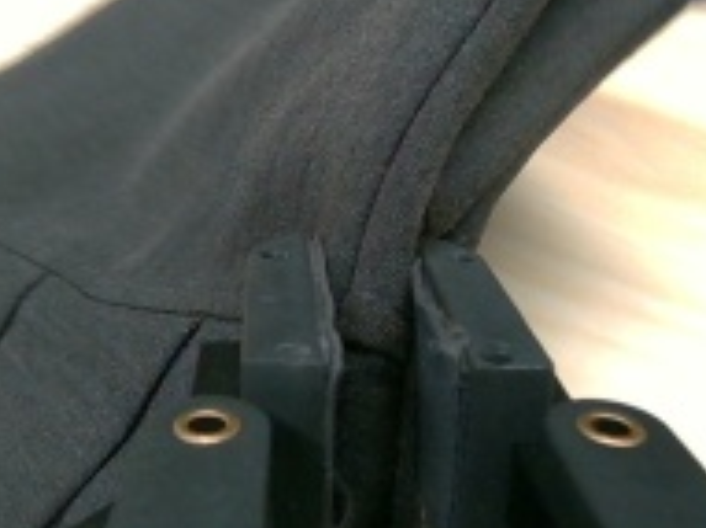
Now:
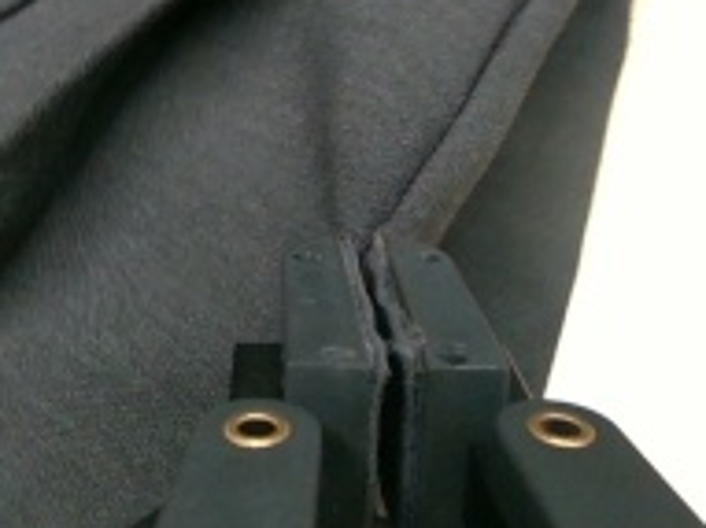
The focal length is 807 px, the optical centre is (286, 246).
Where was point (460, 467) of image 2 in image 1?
on the gripper
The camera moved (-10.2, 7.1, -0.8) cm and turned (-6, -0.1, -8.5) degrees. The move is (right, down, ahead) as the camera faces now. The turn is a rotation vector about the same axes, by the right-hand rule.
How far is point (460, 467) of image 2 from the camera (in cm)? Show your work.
Same point in image 1: it moves with the camera, so can't triangulate
Depth by eye ≈ 8.2 cm
